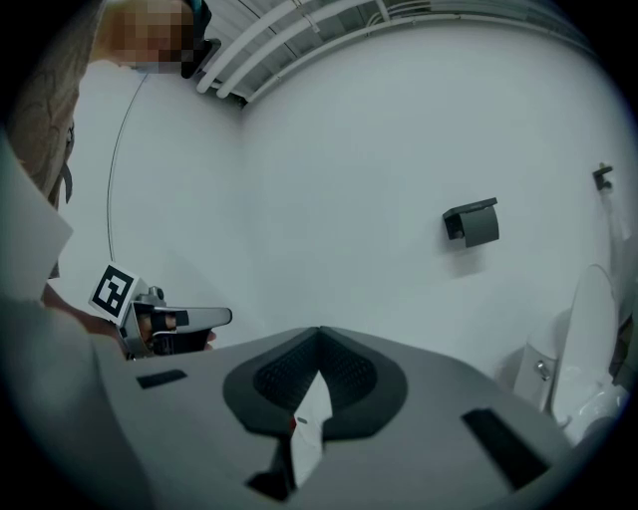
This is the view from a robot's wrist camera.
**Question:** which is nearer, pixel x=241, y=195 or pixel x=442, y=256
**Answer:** pixel x=442, y=256

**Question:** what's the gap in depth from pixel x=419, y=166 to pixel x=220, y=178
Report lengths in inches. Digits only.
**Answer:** 14.2

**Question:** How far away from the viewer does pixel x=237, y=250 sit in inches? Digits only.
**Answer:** 33.6

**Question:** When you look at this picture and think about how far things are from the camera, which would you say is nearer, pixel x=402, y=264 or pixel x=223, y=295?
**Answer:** pixel x=402, y=264

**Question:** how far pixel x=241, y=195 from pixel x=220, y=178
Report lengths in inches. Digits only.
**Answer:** 7.3

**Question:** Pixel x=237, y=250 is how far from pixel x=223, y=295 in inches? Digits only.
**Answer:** 11.1

